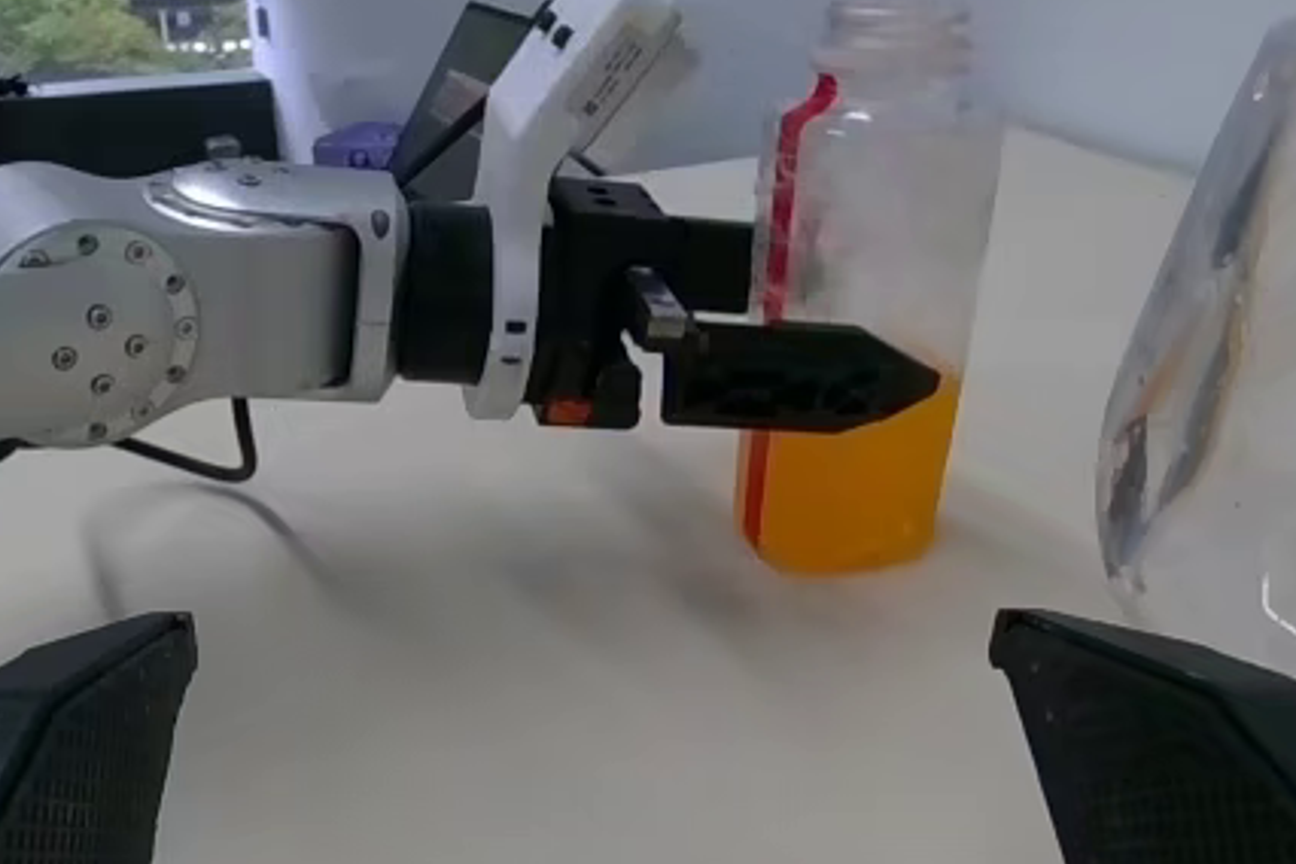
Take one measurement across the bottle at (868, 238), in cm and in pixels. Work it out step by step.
Actual span ≈ 15.5 cm
Edges: (813, 573), (908, 3)
Apparent span = √((908 - 813)² + (573 - 3)²) = 578 px
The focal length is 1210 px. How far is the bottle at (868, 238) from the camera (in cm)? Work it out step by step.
Distance = focal length · actual span / apparent span = 1210 · 15.5 / 578 = 32.4 cm
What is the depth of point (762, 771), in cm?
28.5
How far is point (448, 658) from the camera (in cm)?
32.9
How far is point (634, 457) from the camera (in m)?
0.43
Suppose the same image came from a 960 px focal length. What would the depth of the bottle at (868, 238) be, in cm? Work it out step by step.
Distance = focal length · actual span / apparent span = 960 · 15.5 / 578 = 25.7 cm
